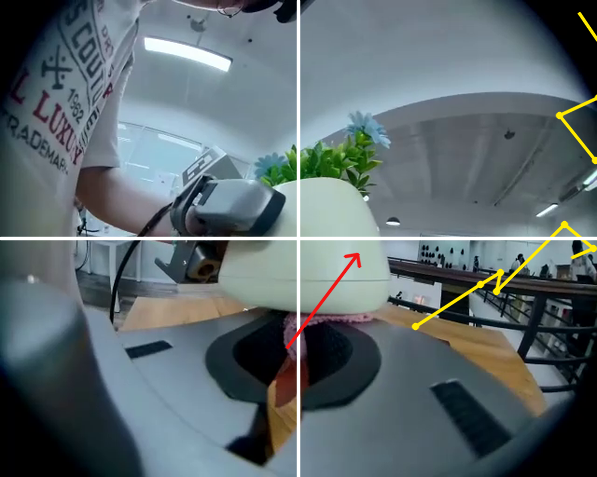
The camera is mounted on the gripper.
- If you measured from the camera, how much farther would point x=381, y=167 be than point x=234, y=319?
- 133.2 inches
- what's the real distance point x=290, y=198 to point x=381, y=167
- 178.1 inches
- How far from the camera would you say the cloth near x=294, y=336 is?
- 3.3 inches
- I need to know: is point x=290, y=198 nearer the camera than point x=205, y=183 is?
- Yep
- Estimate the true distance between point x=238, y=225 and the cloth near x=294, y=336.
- 3.1 inches
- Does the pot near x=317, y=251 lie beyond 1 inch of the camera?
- Yep
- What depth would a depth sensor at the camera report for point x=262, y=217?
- 2.5 inches
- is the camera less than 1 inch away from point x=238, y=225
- Nope
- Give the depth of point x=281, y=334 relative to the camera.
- 3.2 inches
